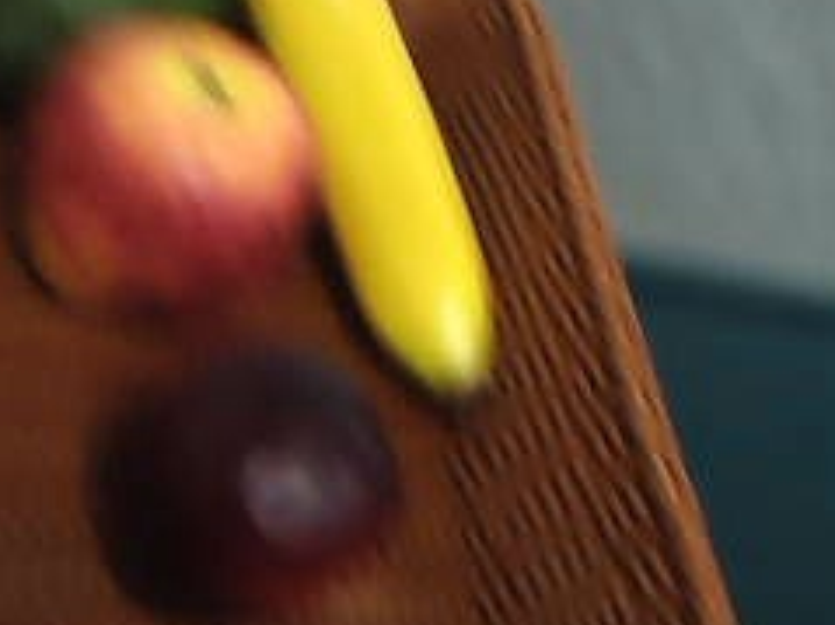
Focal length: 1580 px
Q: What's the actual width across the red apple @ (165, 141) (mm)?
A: That'd be about 68 mm.
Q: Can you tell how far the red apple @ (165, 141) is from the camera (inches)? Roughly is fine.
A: Looks like 14 in.
